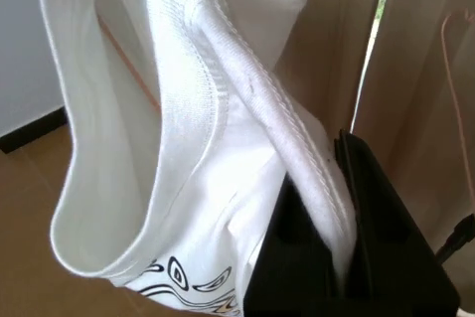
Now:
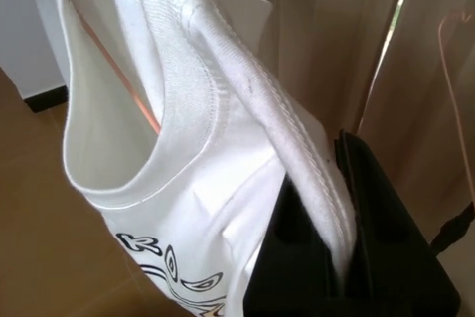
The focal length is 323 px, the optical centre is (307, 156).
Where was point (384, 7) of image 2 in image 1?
[365, 6]
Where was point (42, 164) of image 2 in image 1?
[23, 206]
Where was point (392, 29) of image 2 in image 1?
[375, 27]
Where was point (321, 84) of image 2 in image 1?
[307, 89]
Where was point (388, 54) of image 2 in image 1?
[374, 52]
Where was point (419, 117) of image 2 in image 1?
[412, 112]
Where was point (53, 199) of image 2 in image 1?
[41, 242]
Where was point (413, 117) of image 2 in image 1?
[406, 112]
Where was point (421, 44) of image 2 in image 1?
[408, 39]
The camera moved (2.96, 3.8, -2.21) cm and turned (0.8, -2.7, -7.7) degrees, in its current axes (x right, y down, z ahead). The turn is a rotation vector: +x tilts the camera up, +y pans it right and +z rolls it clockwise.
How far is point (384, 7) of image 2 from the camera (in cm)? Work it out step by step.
Same point in image 1: (365, 6)
Lens distortion: small
With the camera's turn undone = (365, 6) rotated by (-0.8, 2.7, 7.7) degrees = (400, 20)
Shift in x = 400 − 384 = 16 px
Pixels from centre = 400 − 307 = 93 px
Depth = (focal length × move right − pixels from centre × move ahead) ÷ shift = (323 × 2.96 − 93 × (-2.21)) ÷ 16 = (956.08 − (-205.53)) ÷ 16 = 1161.61 ÷ 16 = 72.6 cm
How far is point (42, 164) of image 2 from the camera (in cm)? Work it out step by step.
Same point in image 1: (23, 206)
Lens distortion: too large to triangulate
Depth ≈ 141.9 cm
